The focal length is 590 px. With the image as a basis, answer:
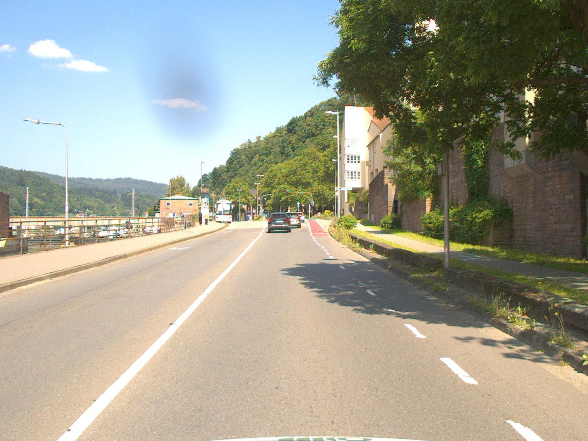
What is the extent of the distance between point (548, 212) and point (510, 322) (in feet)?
40.3

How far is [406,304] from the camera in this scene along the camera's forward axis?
10.1 m

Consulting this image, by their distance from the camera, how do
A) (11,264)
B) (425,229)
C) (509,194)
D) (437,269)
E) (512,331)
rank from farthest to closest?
(425,229) > (509,194) > (11,264) > (437,269) > (512,331)

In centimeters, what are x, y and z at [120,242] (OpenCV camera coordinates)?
(-851, 105, 2914)

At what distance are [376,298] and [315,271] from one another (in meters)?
5.23

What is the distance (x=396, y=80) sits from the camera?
1220cm

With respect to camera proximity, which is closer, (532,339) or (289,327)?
(532,339)

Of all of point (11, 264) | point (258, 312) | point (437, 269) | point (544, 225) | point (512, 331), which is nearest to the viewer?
point (512, 331)

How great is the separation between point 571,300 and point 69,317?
7.18 meters

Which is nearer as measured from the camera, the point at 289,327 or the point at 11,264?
the point at 289,327

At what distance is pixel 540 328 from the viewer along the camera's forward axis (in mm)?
7421

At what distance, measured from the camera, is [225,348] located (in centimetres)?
690

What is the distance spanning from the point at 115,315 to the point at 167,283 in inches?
163

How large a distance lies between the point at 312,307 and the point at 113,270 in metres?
9.50

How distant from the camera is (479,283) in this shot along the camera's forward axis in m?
10.9

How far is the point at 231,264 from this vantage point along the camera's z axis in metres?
17.5

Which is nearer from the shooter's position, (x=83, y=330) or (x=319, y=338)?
(x=319, y=338)

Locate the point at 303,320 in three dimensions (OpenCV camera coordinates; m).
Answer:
(0.14, 1.38, 8.61)

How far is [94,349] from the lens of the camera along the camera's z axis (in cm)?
695

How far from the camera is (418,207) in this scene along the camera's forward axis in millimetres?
33885

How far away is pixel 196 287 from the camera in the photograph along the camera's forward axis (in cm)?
1236

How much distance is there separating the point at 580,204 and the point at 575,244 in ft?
3.87

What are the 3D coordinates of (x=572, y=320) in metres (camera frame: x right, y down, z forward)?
(3.50, 1.19, 7.47)
